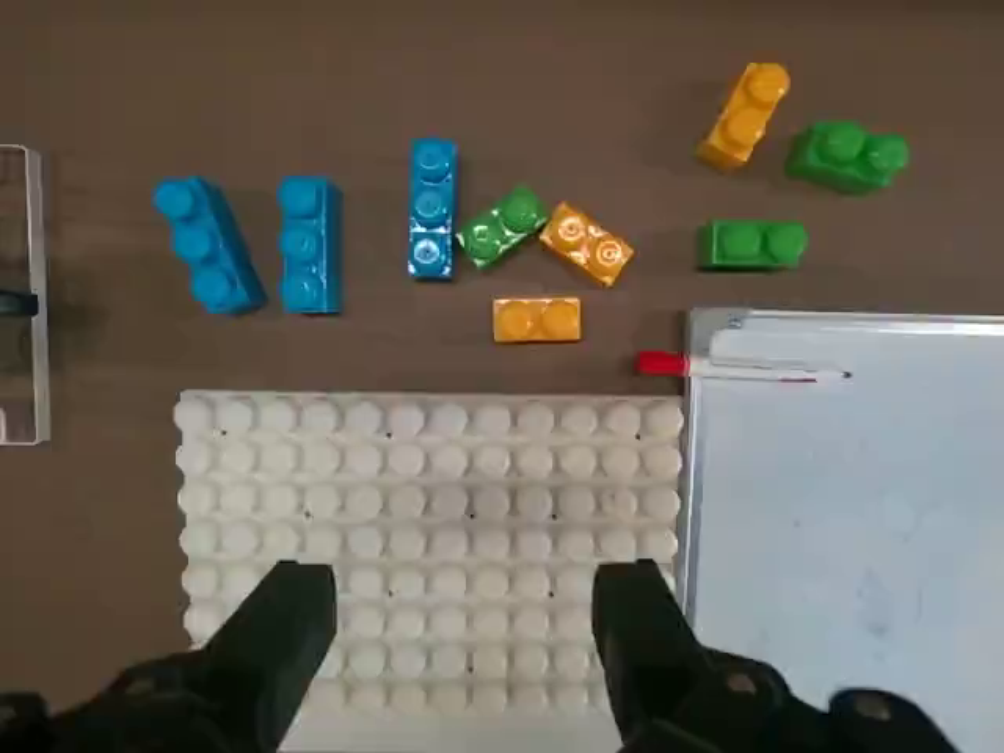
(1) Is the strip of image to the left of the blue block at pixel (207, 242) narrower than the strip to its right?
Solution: yes
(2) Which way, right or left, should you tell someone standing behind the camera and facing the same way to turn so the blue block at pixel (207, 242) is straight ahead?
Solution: left
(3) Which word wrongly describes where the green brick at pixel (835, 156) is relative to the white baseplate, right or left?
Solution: left
